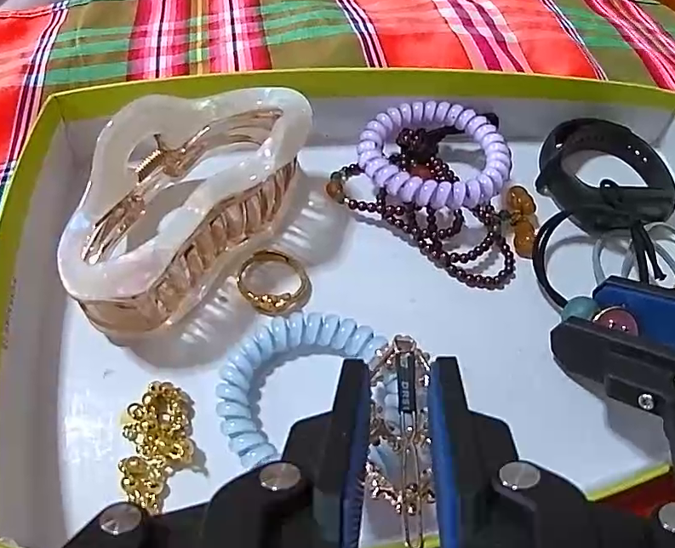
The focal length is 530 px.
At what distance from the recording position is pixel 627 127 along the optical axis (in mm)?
212

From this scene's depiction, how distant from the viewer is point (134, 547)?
0.220 ft

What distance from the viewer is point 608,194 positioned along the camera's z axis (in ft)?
0.57

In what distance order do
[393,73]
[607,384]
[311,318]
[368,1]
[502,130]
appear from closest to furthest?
[607,384] < [311,318] < [393,73] < [502,130] < [368,1]

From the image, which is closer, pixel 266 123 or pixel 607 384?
pixel 607 384

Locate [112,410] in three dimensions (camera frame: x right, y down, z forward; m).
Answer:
(-0.065, 0.040, 0.138)

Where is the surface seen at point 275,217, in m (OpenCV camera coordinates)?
(-0.020, -0.018, 0.170)

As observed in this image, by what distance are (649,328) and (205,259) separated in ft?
0.46

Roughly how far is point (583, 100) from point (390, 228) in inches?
4.25

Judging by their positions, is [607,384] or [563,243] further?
[563,243]

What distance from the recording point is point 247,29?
0.757 feet

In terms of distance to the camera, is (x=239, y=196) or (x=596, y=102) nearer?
(x=239, y=196)

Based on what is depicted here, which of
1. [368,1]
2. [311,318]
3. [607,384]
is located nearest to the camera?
[607,384]

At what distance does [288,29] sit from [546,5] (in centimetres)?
17.0

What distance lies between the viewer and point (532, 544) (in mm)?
65

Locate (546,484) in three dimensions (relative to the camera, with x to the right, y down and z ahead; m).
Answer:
(0.033, 0.035, 0.075)

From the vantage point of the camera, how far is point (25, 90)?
199 millimetres

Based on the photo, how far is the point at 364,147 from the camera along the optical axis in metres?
0.18

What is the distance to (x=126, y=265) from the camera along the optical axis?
12.5 centimetres

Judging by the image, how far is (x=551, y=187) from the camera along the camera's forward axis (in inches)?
7.43

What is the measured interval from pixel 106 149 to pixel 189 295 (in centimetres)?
4.9

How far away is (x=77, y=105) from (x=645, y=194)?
21.8 cm

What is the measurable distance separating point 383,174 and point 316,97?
4.2 centimetres
